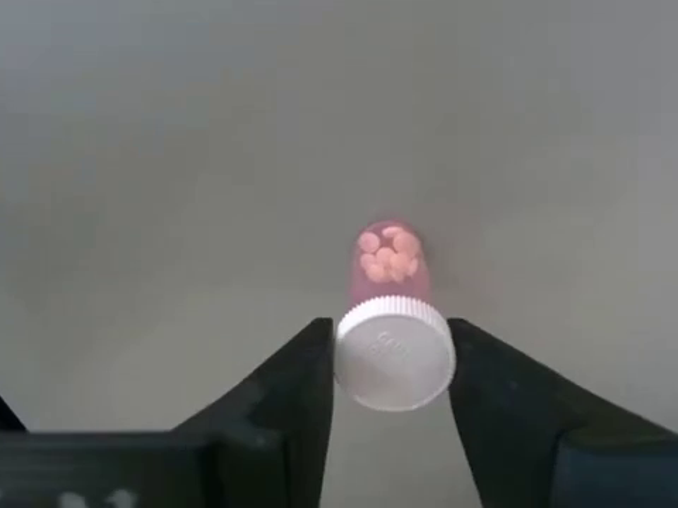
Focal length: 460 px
how far the point at column 428, row 370 from the small pink bottle @ column 390, row 261
(Unit: mm) Format: JSON
=> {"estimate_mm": 50}
Looking at this photo, is the point at column 428, row 370 or the small pink bottle @ column 390, row 261 farther from where the picture was taken? Format: JSON
=> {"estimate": "small pink bottle @ column 390, row 261"}
is the camera less than 100 mm away from the point at column 76, row 69
Format: JSON
=> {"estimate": false}
Need to know if the point at column 254, row 69 is further from the camera than the point at column 88, row 305. Format: JSON
=> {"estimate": false}
Quick one: depth of the point at column 495, row 440? (Unit: mm) Format: JSON
=> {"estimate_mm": 76}
distance from camera to the point at column 215, row 384? (Unit: mm) Format: JSON
=> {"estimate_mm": 183}
Could you check if the point at column 199, row 354 is closer to the camera than 100 mm? Format: JSON
=> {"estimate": false}
In the actual world, the point at column 76, row 69 is how far from the point at column 495, row 440? (Unit: mm) Format: JSON
=> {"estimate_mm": 148}
